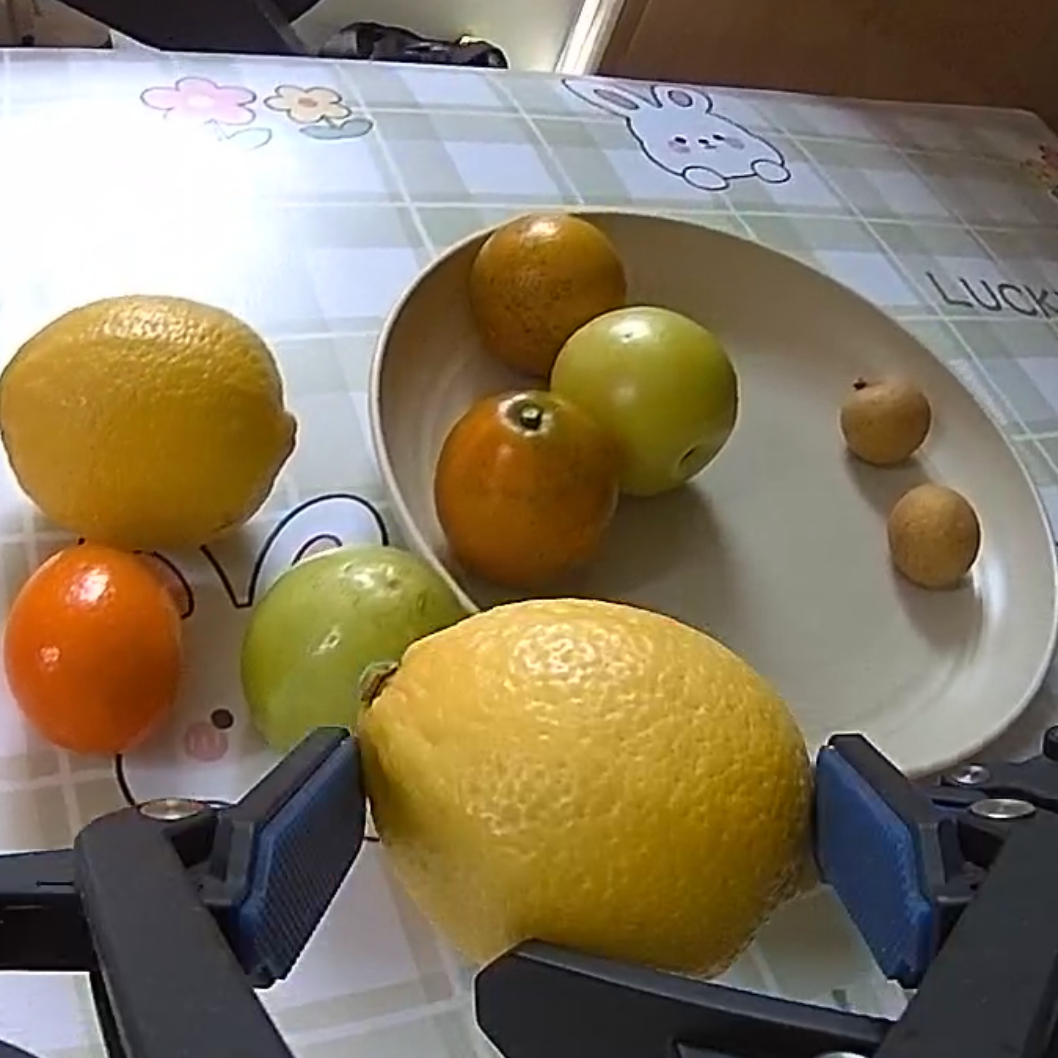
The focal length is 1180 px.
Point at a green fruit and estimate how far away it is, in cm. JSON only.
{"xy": [645, 371], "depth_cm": 26.7}
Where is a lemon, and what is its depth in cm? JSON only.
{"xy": [138, 419], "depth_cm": 20.9}
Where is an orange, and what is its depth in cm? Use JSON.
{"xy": [96, 619], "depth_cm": 19.1}
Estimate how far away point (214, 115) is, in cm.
35.7
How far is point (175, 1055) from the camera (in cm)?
6.5
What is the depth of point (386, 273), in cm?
32.8
